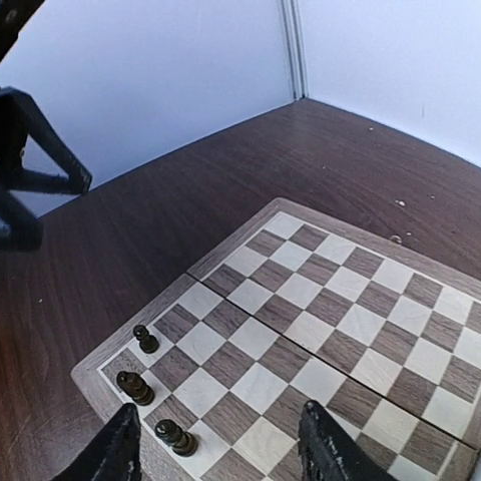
For alignment with the pawn at (148,345), is a rightward move of the end effector required?
[A] No
[B] Yes
A
Please estimate how far the pawn at (148,345) lies ahead of the gripper tips along its pointing axis.
[A] 14cm
[B] 42cm
[C] 24cm
[D] 73cm
A
